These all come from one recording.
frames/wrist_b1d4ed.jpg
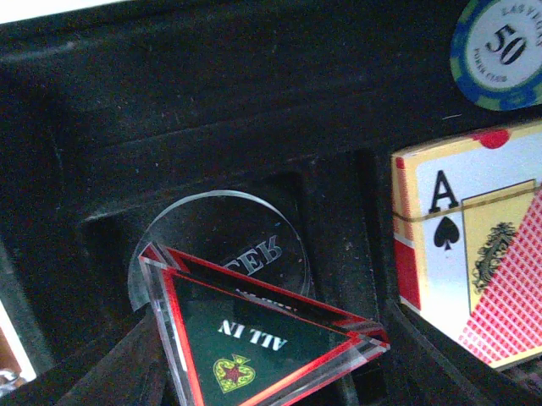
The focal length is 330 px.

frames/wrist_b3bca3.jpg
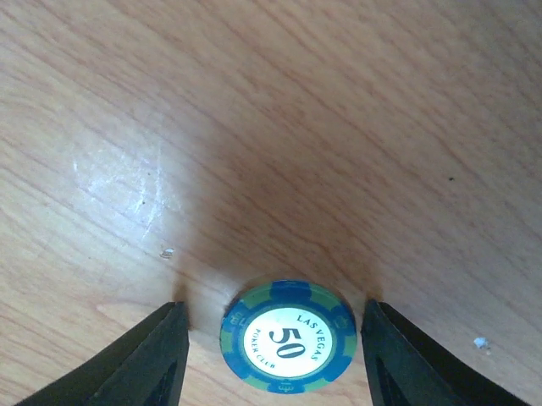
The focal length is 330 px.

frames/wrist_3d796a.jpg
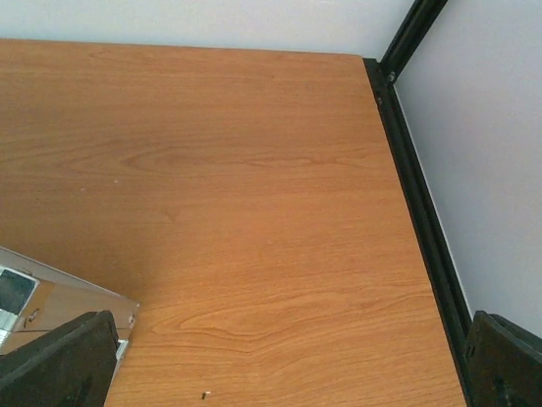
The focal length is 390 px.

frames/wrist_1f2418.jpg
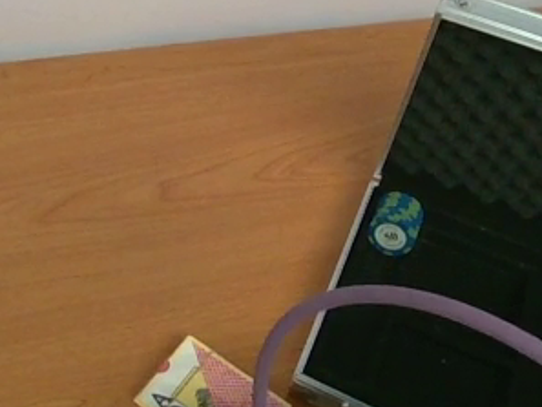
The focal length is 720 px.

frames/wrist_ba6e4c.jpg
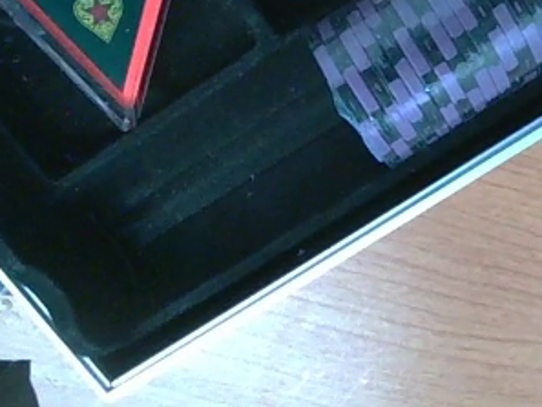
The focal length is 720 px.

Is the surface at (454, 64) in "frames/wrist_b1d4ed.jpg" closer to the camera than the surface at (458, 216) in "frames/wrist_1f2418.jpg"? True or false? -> true
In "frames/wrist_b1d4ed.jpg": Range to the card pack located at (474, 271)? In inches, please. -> approximately 4.6 inches
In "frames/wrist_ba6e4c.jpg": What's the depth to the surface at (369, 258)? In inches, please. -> approximately 8.6 inches
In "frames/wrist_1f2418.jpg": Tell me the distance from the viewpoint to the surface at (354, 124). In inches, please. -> approximately 28.6 inches
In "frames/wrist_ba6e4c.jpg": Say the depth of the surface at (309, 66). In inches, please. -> approximately 7.5 inches
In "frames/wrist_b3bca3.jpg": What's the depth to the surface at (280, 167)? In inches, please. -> approximately 3.2 inches
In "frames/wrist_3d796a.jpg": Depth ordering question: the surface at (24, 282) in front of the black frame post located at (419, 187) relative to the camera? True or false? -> true
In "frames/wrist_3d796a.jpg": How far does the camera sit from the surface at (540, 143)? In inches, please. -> approximately 15.3 inches
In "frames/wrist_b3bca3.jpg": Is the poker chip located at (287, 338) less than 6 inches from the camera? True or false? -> true
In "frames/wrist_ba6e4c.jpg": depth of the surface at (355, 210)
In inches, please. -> approximately 7.2 inches
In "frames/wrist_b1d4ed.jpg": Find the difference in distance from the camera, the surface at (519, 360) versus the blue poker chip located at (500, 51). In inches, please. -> approximately 1.0 inches
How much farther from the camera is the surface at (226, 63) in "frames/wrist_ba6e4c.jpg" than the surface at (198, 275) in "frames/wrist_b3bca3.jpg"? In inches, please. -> 3.9 inches
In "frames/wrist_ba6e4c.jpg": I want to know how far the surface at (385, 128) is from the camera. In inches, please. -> approximately 6.3 inches
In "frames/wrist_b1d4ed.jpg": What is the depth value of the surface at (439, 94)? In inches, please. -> approximately 4.5 inches
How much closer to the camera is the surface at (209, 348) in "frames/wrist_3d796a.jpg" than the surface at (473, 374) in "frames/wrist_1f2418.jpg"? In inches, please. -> 6.8 inches
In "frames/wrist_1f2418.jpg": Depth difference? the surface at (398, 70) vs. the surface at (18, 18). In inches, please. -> approximately 4.3 inches
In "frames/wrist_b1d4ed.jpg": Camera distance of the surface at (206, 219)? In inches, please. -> approximately 4.2 inches
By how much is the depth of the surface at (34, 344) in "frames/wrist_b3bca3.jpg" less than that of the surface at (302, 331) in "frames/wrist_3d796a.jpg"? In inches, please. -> 12.1 inches
